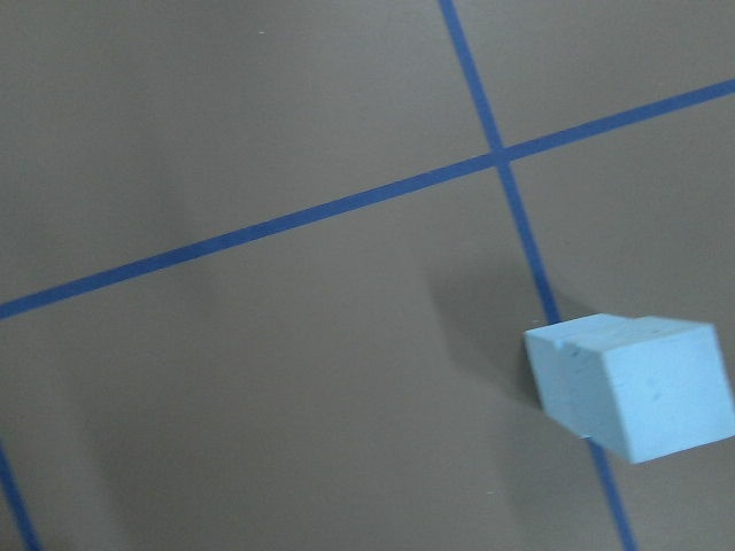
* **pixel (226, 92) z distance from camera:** 0.368 metres
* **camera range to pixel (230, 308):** 0.370 metres
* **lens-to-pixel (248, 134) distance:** 0.369 metres
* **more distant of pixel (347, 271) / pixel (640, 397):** pixel (347, 271)
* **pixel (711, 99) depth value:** 0.386 metres
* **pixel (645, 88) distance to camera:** 0.384 metres
